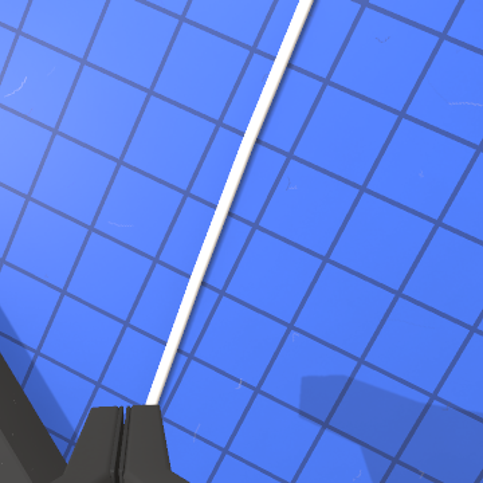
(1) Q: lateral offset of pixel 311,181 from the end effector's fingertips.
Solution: Right 0.055m
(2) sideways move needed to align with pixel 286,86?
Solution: Right 0.047m
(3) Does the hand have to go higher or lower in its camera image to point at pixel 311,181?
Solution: Up
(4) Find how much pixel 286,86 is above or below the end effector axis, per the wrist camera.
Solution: Up 0.078m
